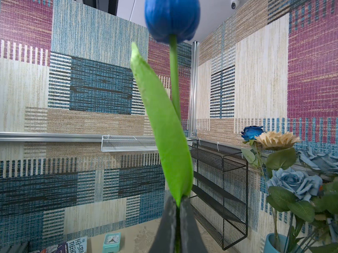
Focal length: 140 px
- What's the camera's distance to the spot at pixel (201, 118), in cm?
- 81.5cm.
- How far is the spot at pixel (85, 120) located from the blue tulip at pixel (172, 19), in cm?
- 69.0cm.
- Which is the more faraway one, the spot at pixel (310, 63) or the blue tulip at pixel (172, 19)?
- The spot at pixel (310, 63).
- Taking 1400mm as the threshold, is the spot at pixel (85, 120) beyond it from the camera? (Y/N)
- N.
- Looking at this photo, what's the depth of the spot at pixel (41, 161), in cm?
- 61.0cm.
